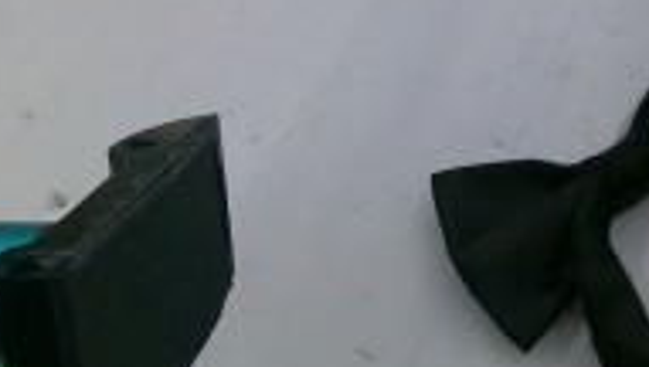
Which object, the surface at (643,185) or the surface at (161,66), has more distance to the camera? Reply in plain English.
The surface at (161,66) is deeper.
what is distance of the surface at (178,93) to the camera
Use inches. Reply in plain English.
Estimated at 9.2 inches.
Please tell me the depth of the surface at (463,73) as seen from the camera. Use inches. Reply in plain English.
About 8.4 inches from the camera.
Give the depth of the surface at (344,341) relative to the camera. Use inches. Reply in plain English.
It's roughly 7.6 inches from the lens.
